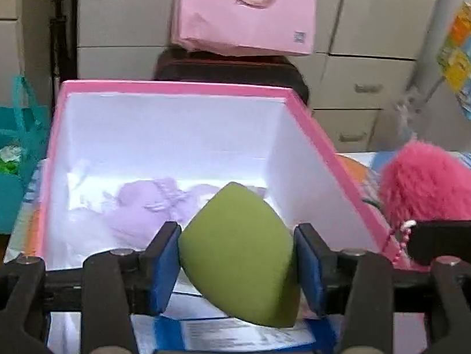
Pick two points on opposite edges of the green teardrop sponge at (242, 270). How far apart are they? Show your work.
True size ~ 3.7 cm
Edge pixels: (211, 302), (287, 226)
Apparent size = sqrt((287 - 211)**2 + (302 - 226)**2) = 107 px
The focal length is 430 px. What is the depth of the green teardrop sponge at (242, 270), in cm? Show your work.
Distance from the camera = focal length * true size / apparent size = 430 * 3.7 / 107 = 14.9 cm
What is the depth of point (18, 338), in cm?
6.0
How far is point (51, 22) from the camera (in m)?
1.20
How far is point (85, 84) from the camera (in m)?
0.35
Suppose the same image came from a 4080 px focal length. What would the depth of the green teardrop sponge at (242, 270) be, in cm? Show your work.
Distance from the camera = focal length * true size / apparent size = 4080 * 3.7 / 107 = 141.1 cm
